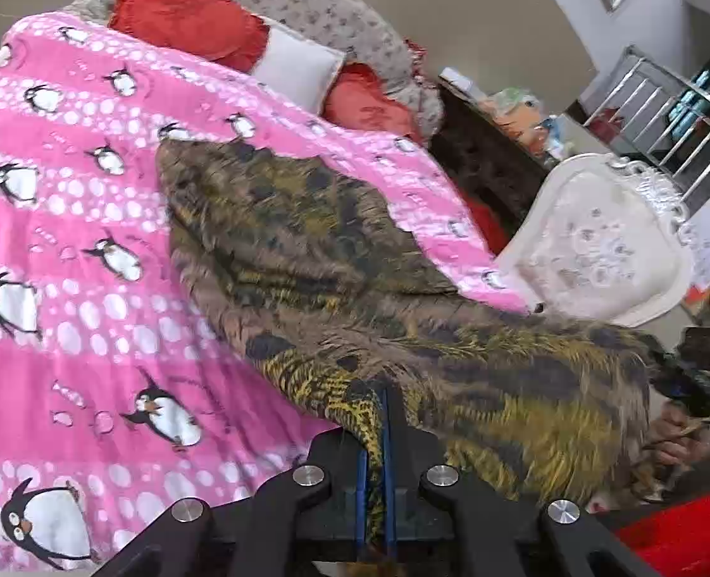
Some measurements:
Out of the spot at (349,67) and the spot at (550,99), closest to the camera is the spot at (349,67).
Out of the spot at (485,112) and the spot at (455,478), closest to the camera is the spot at (455,478).
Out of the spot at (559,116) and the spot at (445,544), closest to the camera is the spot at (445,544).
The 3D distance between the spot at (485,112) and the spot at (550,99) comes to 96 cm.
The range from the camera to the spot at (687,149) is 170 cm.
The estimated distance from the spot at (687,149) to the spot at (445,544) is 284 cm.
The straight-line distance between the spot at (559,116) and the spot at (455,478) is 267 cm.
